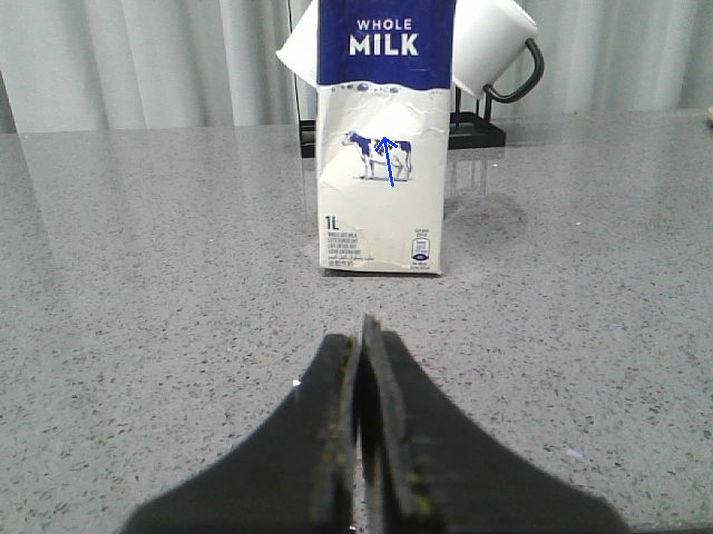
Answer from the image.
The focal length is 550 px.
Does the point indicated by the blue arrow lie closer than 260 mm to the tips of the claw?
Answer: yep
